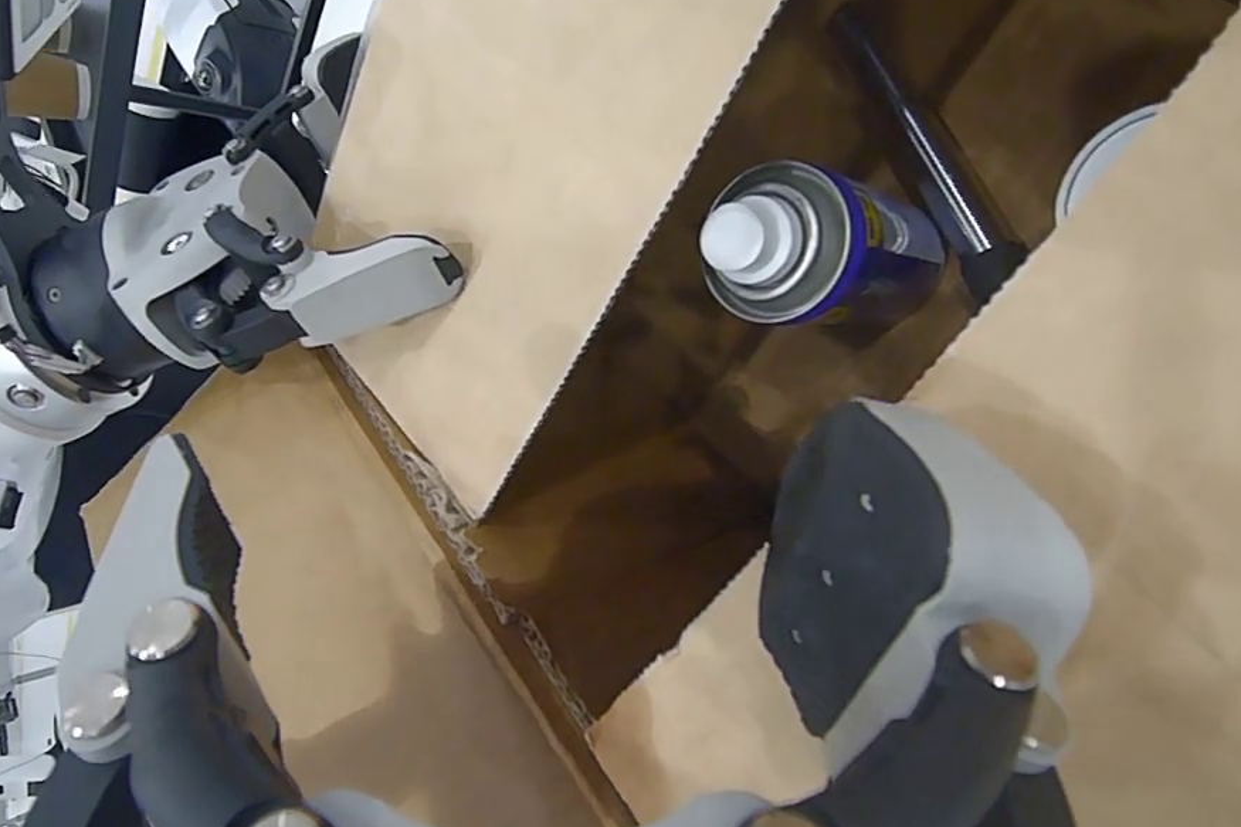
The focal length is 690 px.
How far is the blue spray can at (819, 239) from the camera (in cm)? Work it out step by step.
Physical size ~ 3.8 cm
Opposite edges: (805, 164), (834, 311)
Size in pixels = sqrt((834 - 805)**2 + (311 - 164)**2) = 150 px
Distance = focal length * physical size / size in pixels = 690 * 3.8 / 150 = 17.5 cm
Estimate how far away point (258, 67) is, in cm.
139.6
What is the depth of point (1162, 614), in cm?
8.3
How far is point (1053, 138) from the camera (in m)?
0.213
